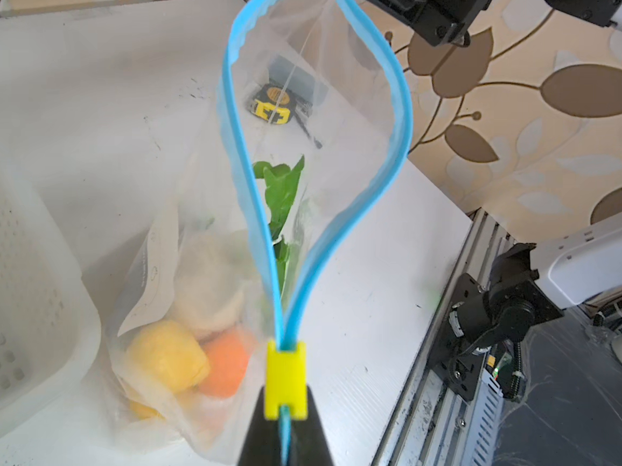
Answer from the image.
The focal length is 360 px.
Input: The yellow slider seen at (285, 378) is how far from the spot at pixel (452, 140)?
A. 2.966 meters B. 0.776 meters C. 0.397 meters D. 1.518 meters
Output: B
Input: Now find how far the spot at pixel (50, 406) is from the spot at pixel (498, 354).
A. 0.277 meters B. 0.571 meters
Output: B
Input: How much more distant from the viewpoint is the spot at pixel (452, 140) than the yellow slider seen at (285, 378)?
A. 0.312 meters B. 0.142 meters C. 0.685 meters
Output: C
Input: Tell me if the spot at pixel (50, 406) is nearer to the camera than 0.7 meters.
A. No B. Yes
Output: B
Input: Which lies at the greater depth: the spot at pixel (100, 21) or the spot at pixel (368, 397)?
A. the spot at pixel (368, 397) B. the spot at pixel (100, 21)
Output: B
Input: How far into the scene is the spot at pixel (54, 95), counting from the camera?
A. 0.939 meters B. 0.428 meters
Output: B
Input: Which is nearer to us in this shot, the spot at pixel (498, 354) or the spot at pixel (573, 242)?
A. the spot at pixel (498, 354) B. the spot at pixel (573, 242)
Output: B
